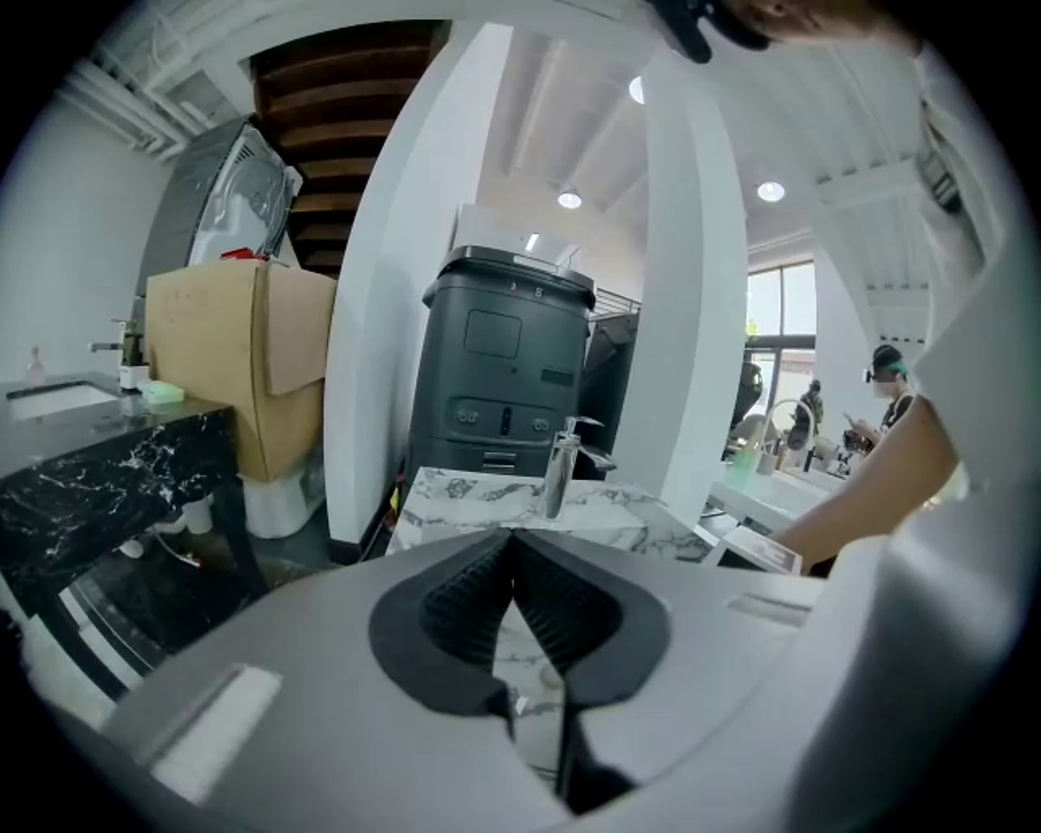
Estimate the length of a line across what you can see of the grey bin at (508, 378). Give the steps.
Actual size ≈ 51.9 cm
Opposite edges: (419, 362), (581, 380)
Size in pixels = √((581 - 419)² + (380 - 362)²) = 163 px
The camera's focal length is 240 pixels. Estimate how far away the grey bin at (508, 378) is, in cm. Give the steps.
Distance from the camera = focal length · actual size / size in pixels = 240 · 51.9 / 163 = 76.4 cm
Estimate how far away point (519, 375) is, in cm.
72.7
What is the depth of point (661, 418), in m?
0.566
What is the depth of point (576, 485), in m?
0.464
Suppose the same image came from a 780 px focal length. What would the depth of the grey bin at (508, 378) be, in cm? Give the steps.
Distance from the camera = focal length · actual size / size in pixels = 780 · 51.9 / 163 = 248.4 cm
